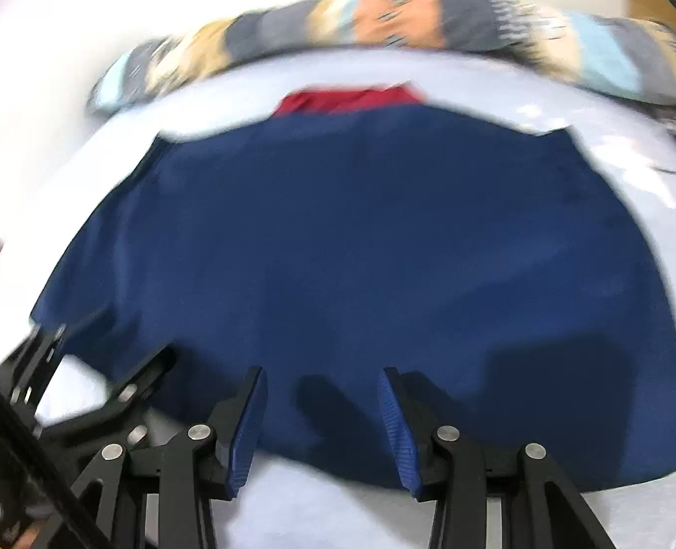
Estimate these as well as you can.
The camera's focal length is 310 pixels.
The camera sees the point at column 433, row 394 at a depth of 5.5 in.
Comparing how far the point at column 272, row 178 and the point at column 81, row 163 are from the camera, the nearer is the point at column 272, row 178.
The 3D distance between the point at column 377, row 43 and the point at column 286, row 435 comes to 27.0 in.
The point at column 445, row 411 and the point at column 433, row 394 sit about 0.4 in from each other.
The point at column 286, row 435 lies at roughly 5.8 in from the camera.
From where the picture was taken, the point at column 230, row 106 is about 16.8 in away.
The point at column 445, row 411 is at a depth of 5.3 in.
